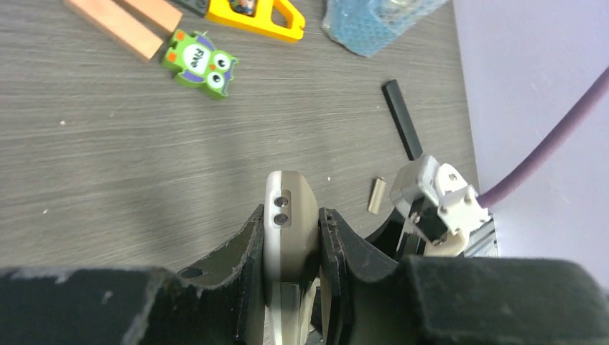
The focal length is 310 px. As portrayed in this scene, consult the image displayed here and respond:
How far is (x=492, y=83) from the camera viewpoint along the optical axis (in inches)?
29.38

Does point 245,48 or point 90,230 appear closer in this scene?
point 90,230

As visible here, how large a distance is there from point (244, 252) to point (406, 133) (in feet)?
1.716

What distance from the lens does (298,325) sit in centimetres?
11.6

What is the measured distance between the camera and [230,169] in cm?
34.8

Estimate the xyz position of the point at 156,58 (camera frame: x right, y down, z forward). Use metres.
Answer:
(-0.147, -0.113, 0.304)

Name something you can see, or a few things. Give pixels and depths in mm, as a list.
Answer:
- remote control (291, 195): 118 mm
- green owl eraser (201, 64): 315 mm
- yellow triangle (258, 18): 368 mm

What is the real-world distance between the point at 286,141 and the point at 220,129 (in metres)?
0.091

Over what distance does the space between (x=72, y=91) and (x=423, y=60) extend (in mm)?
607

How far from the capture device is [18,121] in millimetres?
237

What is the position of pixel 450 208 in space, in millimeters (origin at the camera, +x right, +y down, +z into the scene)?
(74, 18, 156)

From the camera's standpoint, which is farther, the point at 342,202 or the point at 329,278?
the point at 342,202

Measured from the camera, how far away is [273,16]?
39.6 cm

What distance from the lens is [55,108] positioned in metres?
0.252

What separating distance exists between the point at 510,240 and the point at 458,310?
0.929 meters

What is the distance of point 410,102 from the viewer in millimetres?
597

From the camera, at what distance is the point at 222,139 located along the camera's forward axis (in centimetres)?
34.4
